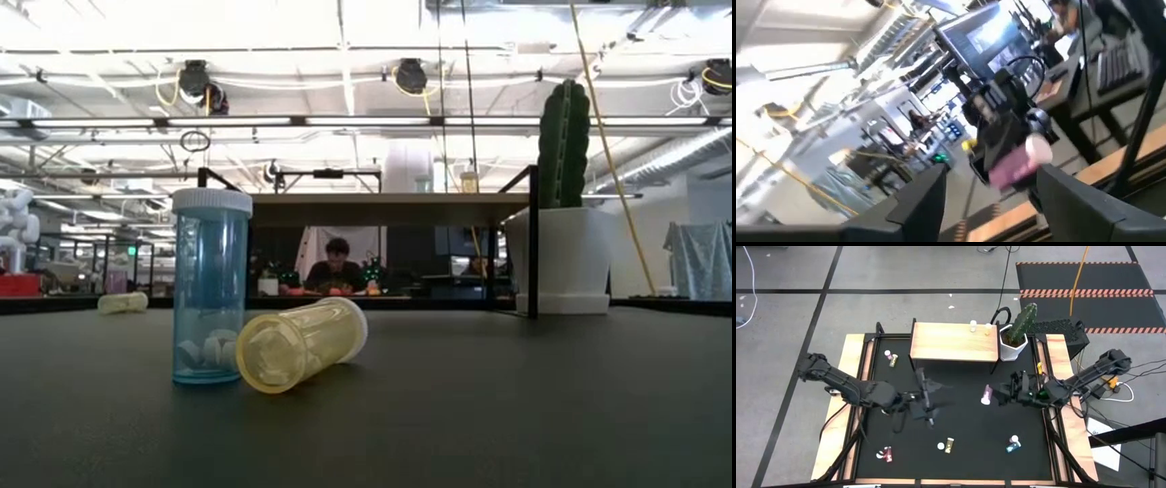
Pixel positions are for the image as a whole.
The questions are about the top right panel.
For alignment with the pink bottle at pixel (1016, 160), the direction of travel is right.
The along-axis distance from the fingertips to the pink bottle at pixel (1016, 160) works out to 0.131m.
